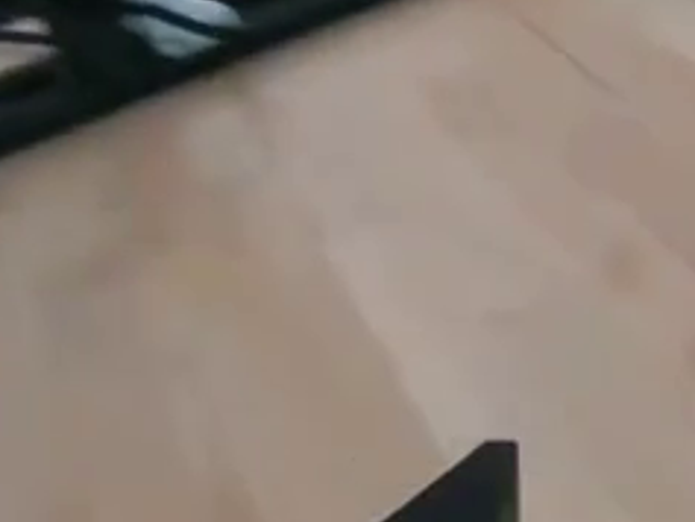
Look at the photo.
Operator: quick q: the surface at 488,236 under 300 millimeters from the cam?
Robot: nope
Operator: Estimate the camera's range to the surface at 24,68. Measure in mm. Digits only.
Robot: 672
Operator: Estimate the camera's range to the surface at 253,86. Measure in mm. Digits only.
Robot: 630
Operator: Which of the two, the surface at 312,426 or the surface at 212,200, is further from the camera?
Robot: surface at 212,200
